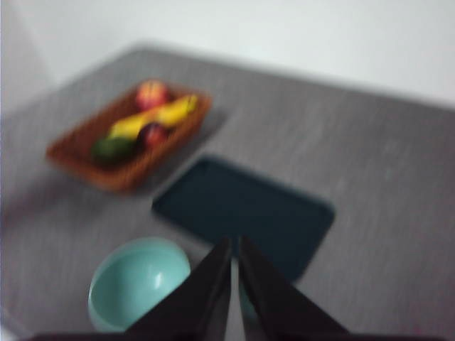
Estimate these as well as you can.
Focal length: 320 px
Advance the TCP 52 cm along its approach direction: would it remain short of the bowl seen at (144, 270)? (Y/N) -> N.
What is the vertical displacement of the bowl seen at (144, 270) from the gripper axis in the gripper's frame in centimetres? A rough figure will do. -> down 21
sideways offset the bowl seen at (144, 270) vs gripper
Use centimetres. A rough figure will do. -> left 12
